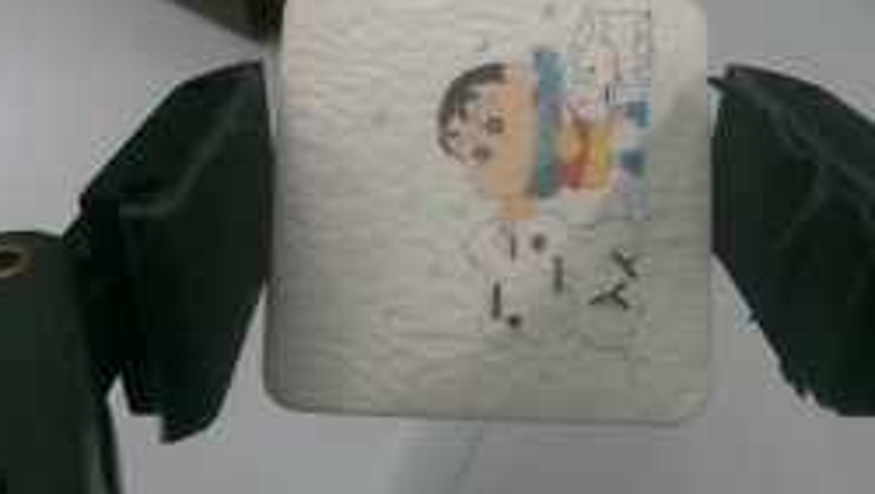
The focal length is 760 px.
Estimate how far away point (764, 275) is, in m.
0.089
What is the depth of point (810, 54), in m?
0.257
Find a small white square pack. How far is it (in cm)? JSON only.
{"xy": [495, 271], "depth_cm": 9.1}
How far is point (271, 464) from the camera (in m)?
0.182
